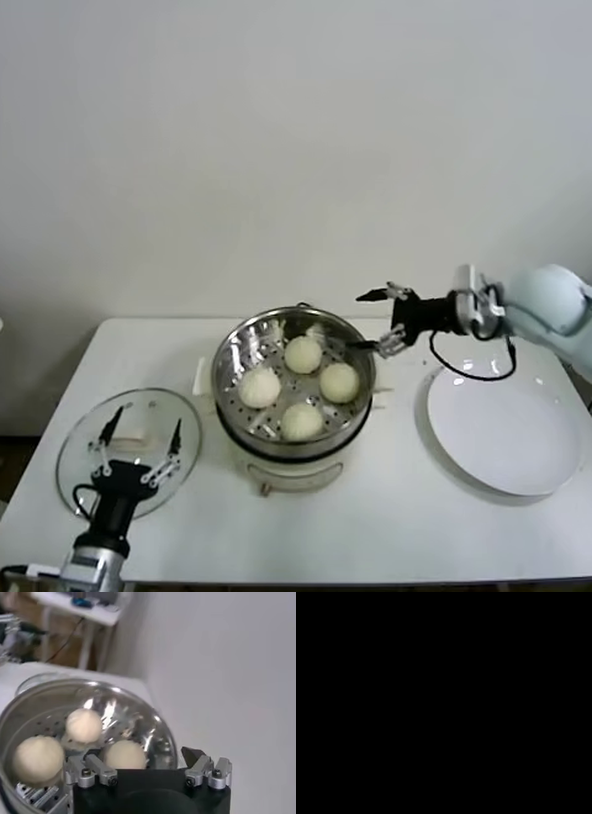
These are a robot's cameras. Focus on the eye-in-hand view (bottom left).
depth order the spot at pixel (116,650) vs the steamer near (19,707) - farther:
The spot at pixel (116,650)
camera range to the spot at pixel (191,660):
25.9 inches
d_depth(the spot at pixel (185,652), the spot at pixel (285,755)):
12.6 inches
the spot at pixel (137,635) distance from lens:
44.3 inches
farther from lens, the spot at pixel (103,611) or the spot at pixel (23,748):
The spot at pixel (103,611)
the spot at pixel (116,650) → the steamer near (19,707) length:
49.0 inches
real distance the spot at pixel (191,660) to the spot at pixel (137,635):
22.3 inches
